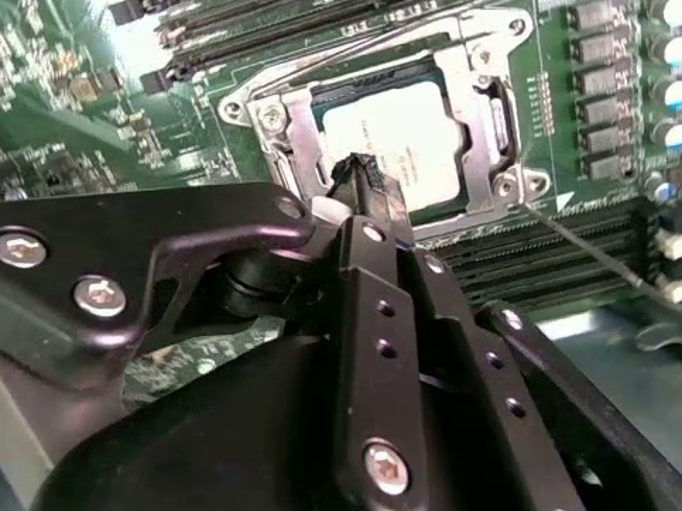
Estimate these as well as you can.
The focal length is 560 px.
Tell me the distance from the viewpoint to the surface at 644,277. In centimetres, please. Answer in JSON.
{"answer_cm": 21.6}
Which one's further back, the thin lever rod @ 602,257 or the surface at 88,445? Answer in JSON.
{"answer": "thin lever rod @ 602,257"}
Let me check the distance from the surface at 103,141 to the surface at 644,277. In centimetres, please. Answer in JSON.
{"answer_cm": 20.6}
